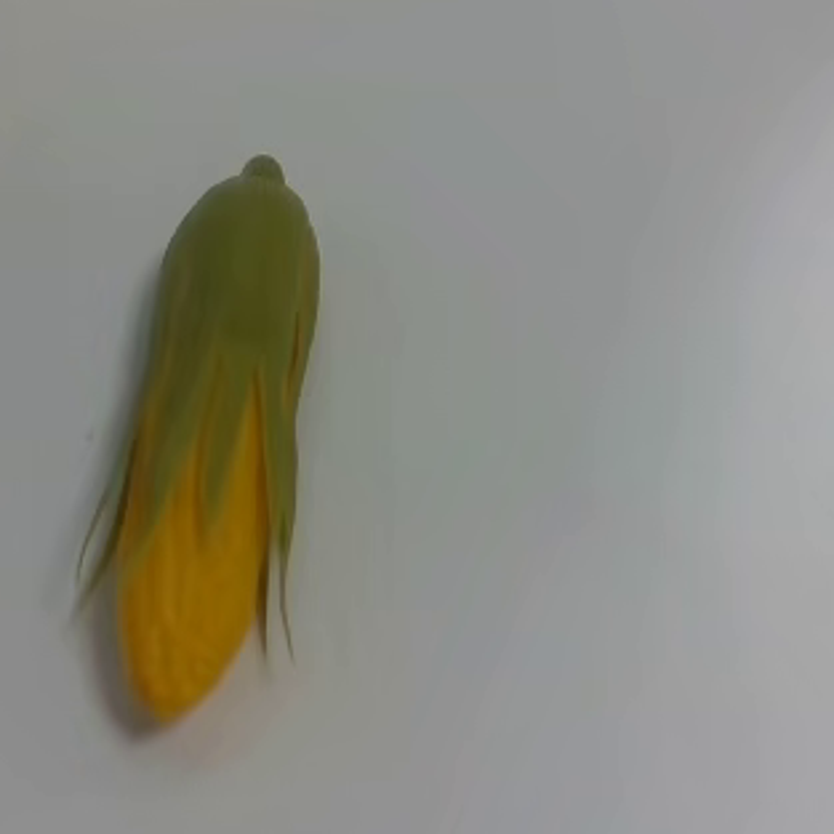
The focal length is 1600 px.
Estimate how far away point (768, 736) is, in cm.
41.8
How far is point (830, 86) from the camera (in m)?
0.583
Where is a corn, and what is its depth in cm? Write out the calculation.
Pixel: (214, 454)
Endpoints: (125, 432), (297, 449)
Size in the image = √((297 − 125)² + (449 − 432)²) = 173 px
Actual size ≈ 4.8 cm
Distance = focal length × actual size / size in the image = 1600 × 4.8 / 173 = 44.4 cm
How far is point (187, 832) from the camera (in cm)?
40.5
